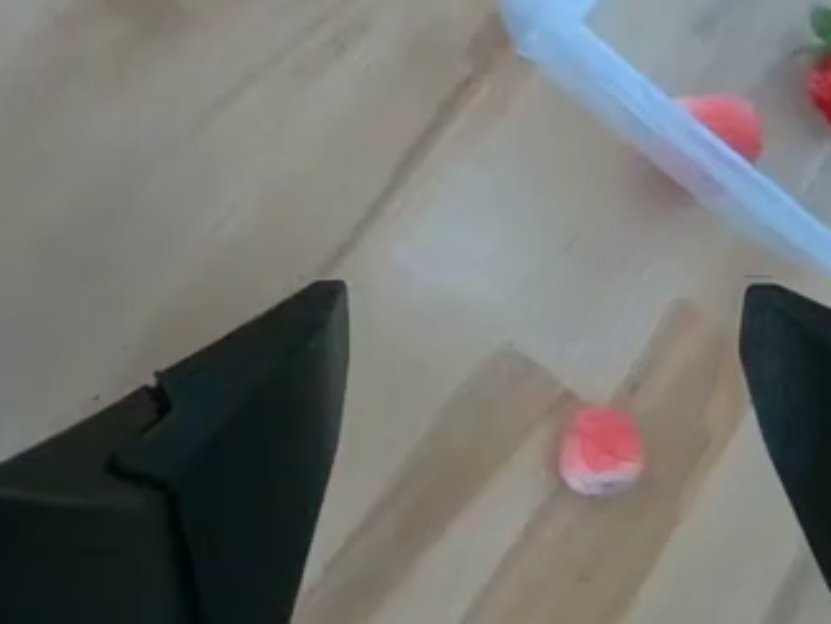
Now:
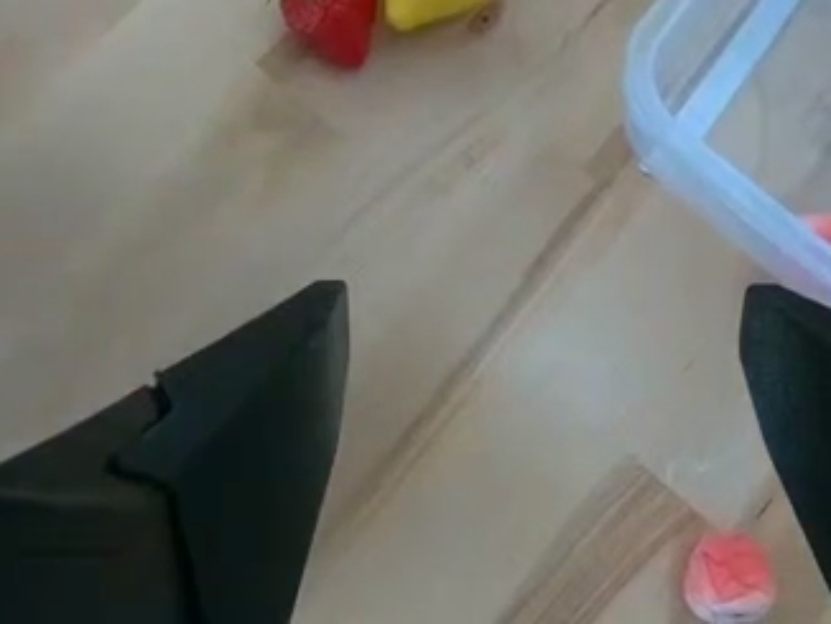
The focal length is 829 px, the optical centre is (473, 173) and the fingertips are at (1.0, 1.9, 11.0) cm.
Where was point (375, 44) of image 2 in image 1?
out of view
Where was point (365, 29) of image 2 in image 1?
out of view
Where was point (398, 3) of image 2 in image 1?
out of view
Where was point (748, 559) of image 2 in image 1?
[620, 432]
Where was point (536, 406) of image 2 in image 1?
[412, 294]
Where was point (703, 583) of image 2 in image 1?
[577, 457]
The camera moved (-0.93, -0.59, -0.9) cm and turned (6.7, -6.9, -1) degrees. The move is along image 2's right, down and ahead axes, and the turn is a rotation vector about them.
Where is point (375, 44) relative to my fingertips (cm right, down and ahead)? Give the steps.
Same point in image 1: out of view, so can't triangulate
Estimated depth ≈ 28.9 cm
Right of the camera = (x − centre x) × depth / focal length = (375 − 473) × 28.9 / 829 = -3.4 cm
Down from the camera = (y − centre y) × depth / focal length = (44 − 173) × 28.9 / 829 = -4.5 cm
From the fingertips = (right, down, depth) − fingertips = (-3.4, -4.5, 28.9) − (1.0, 1.9, 11.0) = (-4.4, -6.4, 17.9) cm
Between the fingers? no
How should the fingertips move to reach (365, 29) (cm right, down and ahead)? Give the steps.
Same point in image 1: out of view, so can't triangulate
Estimated depth ≈ 27.5 cm
Right of the camera = (x − centre x) × depth / focal length = (365 − 473) × 27.5 / 829 = -3.6 cm
Down from the camera = (y − centre y) × depth / focal length = (29 − 173) × 27.5 / 829 = -4.8 cm
From the fingertips = (right, down, depth) − fingertips = (-3.6, -4.8, 27.5) − (1.0, 1.9, 11.0) = (-4.6, -6.7, 16.5) cm
Between the fingers? no
